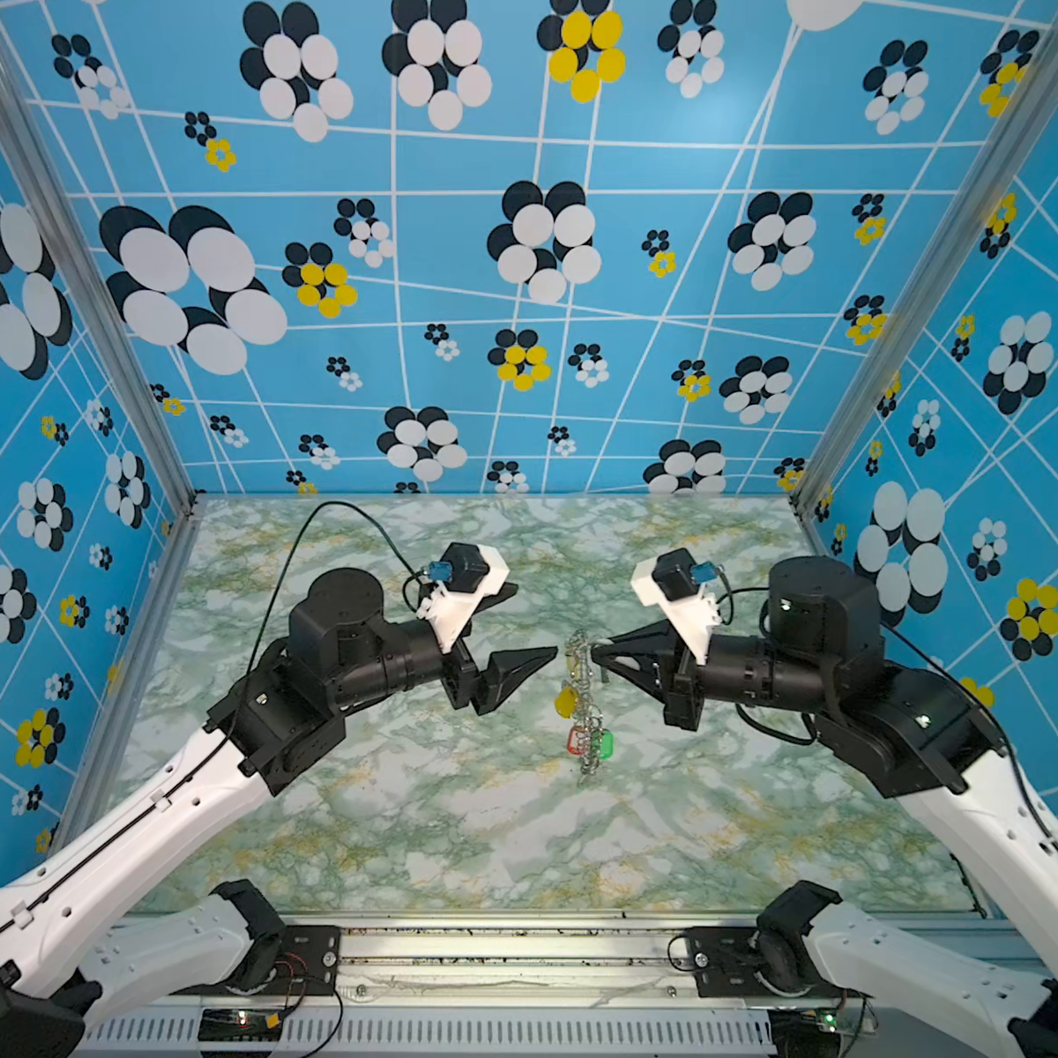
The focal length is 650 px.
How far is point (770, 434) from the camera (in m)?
1.153
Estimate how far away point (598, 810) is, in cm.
86.2
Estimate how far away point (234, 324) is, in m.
0.991
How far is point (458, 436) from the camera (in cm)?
116.9
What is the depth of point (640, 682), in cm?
59.4
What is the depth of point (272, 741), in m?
0.476
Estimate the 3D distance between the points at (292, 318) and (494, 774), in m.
0.737
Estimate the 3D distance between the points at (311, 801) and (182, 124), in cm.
87.1
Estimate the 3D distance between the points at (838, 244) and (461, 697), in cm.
83.1
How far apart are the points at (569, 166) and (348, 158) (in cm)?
28.3
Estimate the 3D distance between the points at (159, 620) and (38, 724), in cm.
26.0
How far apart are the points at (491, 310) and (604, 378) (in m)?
0.229
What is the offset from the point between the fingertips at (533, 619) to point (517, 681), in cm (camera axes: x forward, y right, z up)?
-3.5, -1.9, -5.1
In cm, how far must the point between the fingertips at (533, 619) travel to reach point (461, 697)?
10.8
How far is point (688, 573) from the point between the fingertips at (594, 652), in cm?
14.1
